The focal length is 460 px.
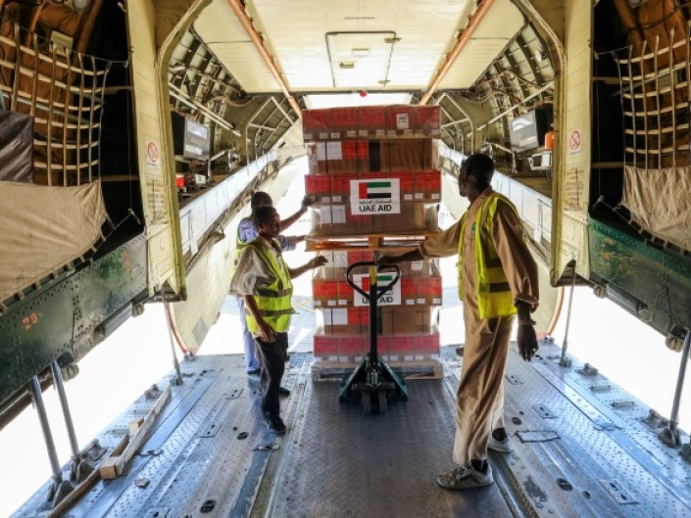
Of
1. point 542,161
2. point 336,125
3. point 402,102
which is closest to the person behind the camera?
point 336,125

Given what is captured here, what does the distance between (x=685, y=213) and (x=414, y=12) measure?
4793 millimetres

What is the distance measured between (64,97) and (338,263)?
3.34m

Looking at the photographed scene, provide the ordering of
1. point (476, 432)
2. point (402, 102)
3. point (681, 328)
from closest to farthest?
1. point (476, 432)
2. point (681, 328)
3. point (402, 102)

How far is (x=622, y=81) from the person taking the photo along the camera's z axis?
5.14 m

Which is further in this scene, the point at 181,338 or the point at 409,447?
the point at 181,338

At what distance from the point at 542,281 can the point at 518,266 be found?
7.62 m

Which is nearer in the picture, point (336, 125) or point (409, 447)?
point (409, 447)

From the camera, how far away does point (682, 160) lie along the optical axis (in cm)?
430

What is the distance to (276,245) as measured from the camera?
4.76 meters

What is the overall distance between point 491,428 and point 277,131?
44.2 feet

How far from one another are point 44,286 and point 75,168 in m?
1.41

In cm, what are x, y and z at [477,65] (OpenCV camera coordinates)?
(294, -429, 991)

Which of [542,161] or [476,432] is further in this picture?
[542,161]

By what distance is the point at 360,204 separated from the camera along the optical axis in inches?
201

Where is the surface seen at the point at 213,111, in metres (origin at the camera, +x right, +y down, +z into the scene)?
(-3.30, -3.72, 11.79)

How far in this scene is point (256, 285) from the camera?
439cm

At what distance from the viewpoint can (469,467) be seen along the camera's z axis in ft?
11.4

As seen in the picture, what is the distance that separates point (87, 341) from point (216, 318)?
697 centimetres

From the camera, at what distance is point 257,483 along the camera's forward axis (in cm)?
375

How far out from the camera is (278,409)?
4.56 m

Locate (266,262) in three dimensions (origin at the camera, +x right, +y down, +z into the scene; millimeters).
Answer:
(-733, 37, 4353)

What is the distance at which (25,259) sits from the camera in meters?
3.67
